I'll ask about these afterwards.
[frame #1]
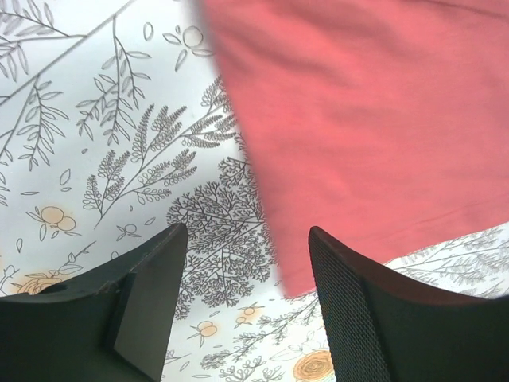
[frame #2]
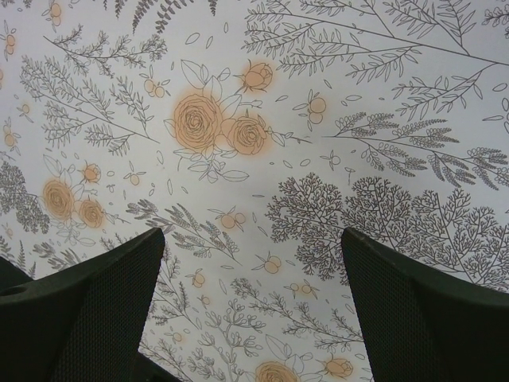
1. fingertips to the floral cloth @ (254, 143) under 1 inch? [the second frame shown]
Nope.
